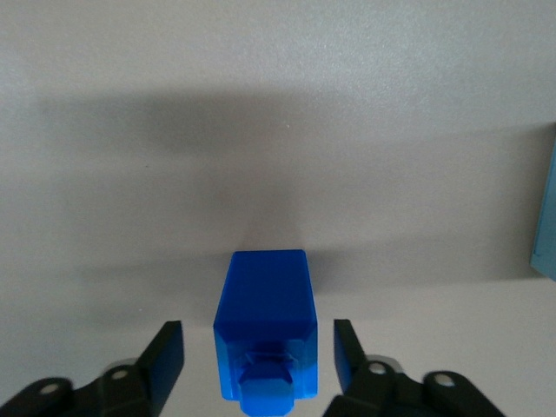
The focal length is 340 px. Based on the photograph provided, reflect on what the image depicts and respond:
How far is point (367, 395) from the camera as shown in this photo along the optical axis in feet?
0.288

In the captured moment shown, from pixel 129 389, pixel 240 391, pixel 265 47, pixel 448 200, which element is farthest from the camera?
pixel 448 200

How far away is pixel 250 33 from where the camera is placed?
0.547 ft

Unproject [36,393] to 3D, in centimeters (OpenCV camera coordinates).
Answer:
(-6.9, 5.2, 9.4)

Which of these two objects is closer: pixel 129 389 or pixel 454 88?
pixel 129 389

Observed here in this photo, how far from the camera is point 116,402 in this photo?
0.088 meters

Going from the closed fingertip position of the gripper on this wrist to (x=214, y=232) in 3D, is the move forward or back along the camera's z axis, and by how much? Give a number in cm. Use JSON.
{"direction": "forward", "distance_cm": 4.6}

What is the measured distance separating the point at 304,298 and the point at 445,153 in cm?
11.4

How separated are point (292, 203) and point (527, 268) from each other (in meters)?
0.157

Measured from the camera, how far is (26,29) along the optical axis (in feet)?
0.541

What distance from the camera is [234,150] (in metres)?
0.186

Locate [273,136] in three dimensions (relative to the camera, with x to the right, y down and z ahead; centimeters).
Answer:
(-0.5, -4.0, 18.4)

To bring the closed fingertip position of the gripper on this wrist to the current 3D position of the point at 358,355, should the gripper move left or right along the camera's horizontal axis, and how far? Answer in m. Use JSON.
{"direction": "right", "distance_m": 0.035}

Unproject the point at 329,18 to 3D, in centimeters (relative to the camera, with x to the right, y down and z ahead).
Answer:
(2.4, -9.5, 16.5)

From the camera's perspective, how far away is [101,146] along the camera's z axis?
184 mm

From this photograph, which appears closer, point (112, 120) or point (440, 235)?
point (112, 120)

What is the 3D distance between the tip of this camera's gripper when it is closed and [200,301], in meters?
0.076

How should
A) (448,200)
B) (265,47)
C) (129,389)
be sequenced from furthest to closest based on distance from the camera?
(448,200)
(265,47)
(129,389)

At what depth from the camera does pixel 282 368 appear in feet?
0.431

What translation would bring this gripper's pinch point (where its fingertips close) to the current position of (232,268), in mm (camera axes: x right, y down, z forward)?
(-18, -21, 31)

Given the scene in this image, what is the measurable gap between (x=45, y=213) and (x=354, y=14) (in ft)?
0.670

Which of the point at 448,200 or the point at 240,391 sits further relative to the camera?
the point at 448,200

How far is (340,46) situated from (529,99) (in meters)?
0.107

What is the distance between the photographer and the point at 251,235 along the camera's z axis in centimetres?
20.3

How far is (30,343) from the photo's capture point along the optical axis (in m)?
0.226

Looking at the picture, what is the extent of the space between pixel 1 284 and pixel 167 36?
0.186 metres

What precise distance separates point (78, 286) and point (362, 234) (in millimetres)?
182
